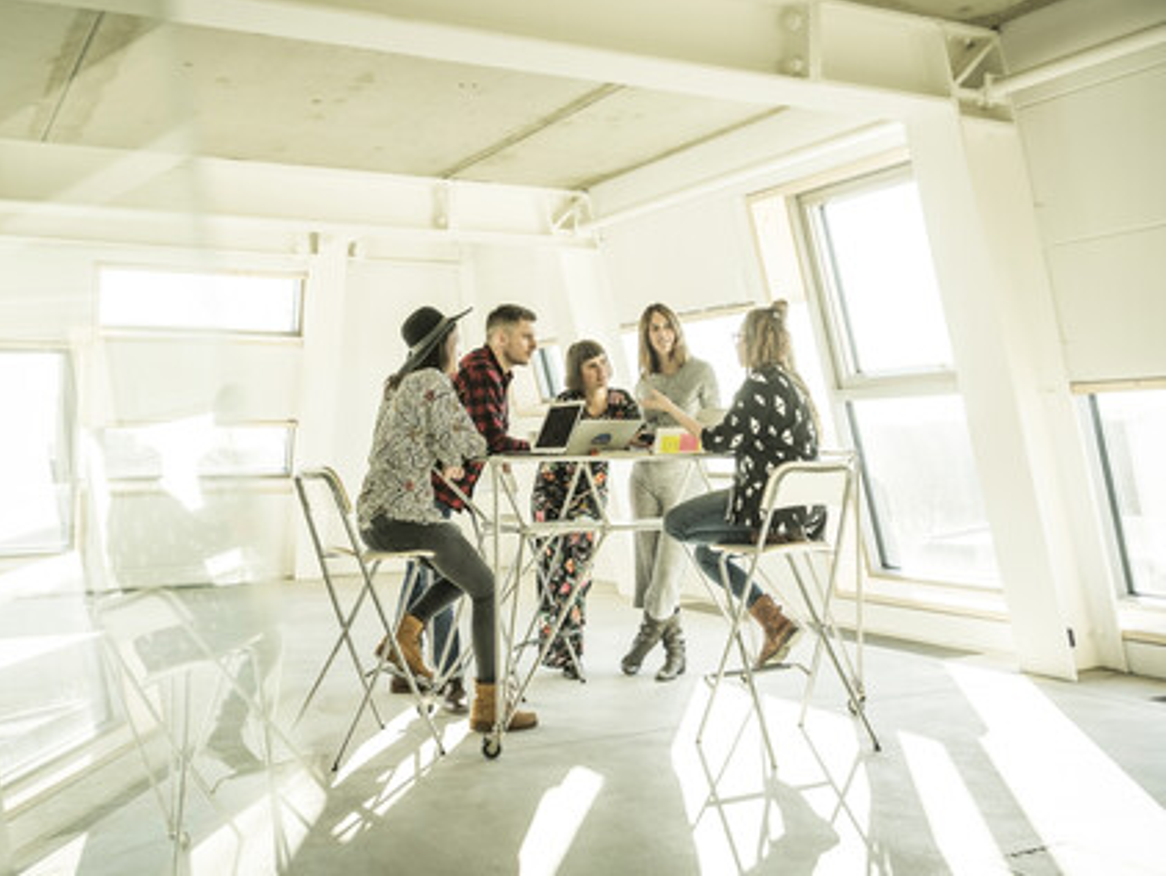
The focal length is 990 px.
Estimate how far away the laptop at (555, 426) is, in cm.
361.9
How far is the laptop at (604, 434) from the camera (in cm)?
364.0
